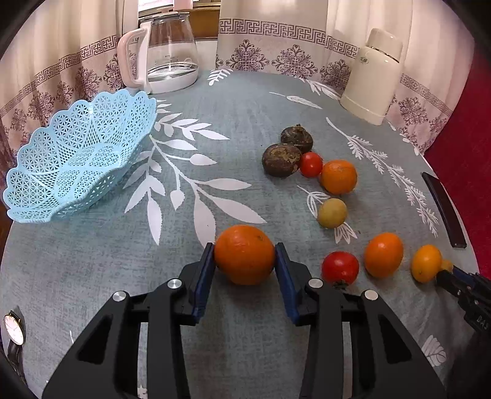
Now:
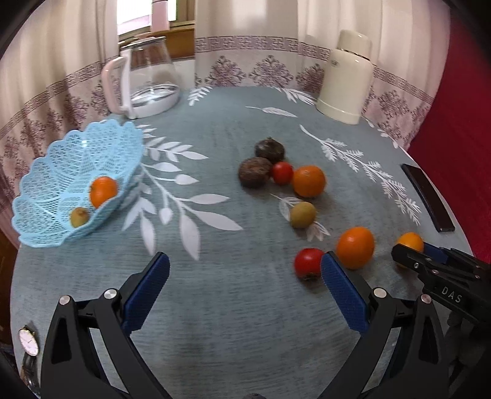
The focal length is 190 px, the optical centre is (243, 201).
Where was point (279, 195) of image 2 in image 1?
[306, 188]
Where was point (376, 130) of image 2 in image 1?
[398, 134]
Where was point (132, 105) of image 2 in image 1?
[147, 79]
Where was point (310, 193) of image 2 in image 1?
[340, 190]
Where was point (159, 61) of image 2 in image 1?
[180, 39]
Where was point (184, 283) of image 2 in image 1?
hidden
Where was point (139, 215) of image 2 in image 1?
[145, 196]
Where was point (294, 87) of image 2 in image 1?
[318, 79]
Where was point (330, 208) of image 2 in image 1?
[357, 209]
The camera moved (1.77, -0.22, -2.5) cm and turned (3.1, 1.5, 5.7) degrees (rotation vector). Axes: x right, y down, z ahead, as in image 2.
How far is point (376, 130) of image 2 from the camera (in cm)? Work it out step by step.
Same point in image 1: (398, 134)
Lens distortion: too large to triangulate
Depth ~ 38.4 cm
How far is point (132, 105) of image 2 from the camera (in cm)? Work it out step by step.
Same point in image 1: (147, 79)
Lens distortion: too large to triangulate
Depth ~ 33.8 cm
